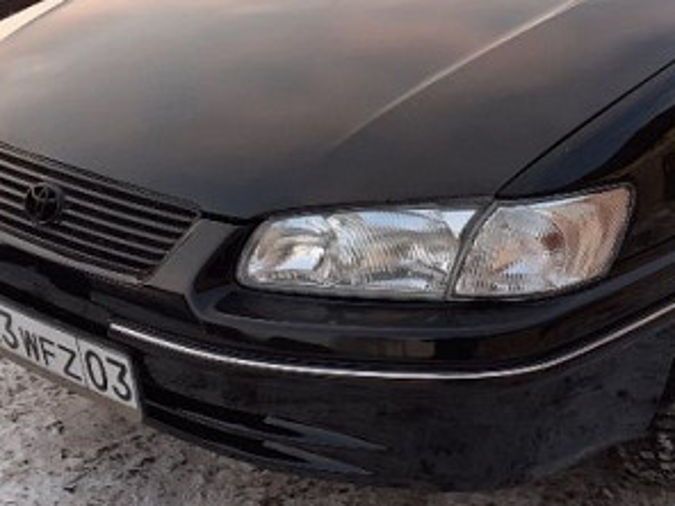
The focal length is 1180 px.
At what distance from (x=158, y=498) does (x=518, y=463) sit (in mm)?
878

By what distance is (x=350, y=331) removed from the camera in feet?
6.29

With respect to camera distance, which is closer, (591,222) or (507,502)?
(591,222)

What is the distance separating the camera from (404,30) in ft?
7.74

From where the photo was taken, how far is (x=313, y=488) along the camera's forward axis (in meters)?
2.57

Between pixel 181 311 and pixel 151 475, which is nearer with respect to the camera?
pixel 181 311

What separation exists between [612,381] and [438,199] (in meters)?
0.47

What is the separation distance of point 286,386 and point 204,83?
0.64 m

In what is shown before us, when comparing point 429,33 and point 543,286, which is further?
point 429,33

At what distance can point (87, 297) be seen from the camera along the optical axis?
2112 mm

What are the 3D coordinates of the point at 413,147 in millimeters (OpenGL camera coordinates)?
(129, 179, -1993)

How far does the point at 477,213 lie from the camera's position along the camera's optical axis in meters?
1.90

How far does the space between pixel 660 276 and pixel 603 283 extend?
0.15 m

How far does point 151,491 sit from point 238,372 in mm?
699

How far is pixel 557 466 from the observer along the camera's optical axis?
207 cm

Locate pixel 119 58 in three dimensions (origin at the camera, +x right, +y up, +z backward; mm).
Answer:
(-438, 395, -2421)

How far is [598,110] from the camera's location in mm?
2029

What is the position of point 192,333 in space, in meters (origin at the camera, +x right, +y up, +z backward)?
(-0.24, -0.13, -2.00)

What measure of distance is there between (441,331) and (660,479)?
0.76 meters

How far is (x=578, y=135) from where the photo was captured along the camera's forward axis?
1.98 metres

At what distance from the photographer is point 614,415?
83.3 inches
